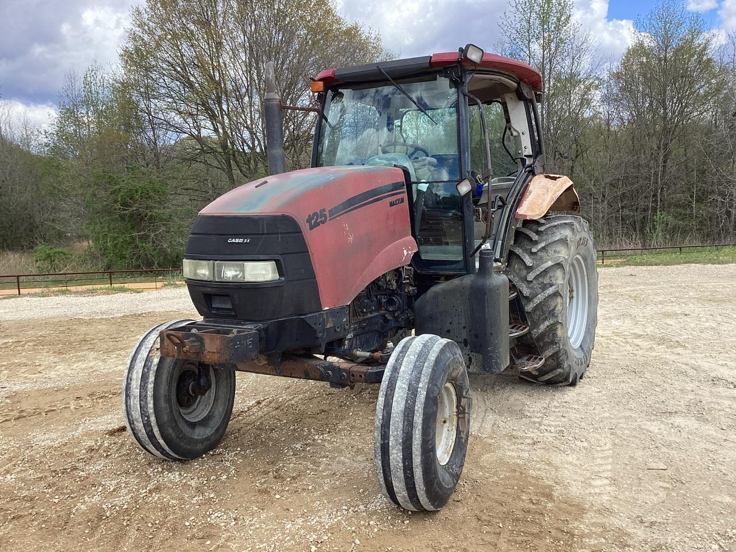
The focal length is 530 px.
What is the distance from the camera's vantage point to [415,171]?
3.58m

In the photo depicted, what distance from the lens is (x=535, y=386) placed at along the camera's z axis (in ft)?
14.6

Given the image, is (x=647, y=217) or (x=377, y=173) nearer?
(x=377, y=173)

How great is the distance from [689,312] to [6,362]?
816 cm

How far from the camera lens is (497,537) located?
2.41 metres

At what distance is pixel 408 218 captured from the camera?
3.43 m

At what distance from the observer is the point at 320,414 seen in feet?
13.1

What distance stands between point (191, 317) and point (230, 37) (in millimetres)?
12176

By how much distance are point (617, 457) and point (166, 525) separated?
2535 mm

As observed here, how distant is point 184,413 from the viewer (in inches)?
129

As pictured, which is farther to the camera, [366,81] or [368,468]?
[366,81]

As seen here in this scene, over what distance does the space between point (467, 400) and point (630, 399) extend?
186 cm

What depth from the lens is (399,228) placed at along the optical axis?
3289mm

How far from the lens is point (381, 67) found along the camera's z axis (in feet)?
11.6

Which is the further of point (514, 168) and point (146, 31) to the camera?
point (146, 31)

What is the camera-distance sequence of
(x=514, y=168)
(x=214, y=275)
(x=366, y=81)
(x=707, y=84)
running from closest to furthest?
1. (x=214, y=275)
2. (x=366, y=81)
3. (x=514, y=168)
4. (x=707, y=84)

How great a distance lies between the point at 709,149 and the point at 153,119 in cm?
2049

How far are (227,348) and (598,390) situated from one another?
10.3ft

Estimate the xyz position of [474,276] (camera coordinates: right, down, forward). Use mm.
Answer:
(656, 2, 3260)

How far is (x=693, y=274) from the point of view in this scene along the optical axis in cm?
1060

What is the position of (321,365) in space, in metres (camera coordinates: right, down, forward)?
(-0.25, 0.49, 2.86)

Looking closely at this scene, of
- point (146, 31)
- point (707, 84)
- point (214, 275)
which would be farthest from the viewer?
point (707, 84)

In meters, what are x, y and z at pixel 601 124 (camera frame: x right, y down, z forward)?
(9.66, -6.26, 21.89)
